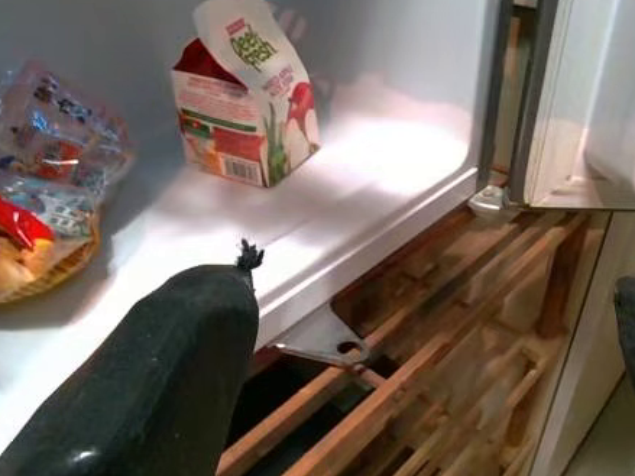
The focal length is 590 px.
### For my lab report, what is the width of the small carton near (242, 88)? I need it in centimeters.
8.7cm.

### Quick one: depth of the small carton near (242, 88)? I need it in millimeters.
334mm.

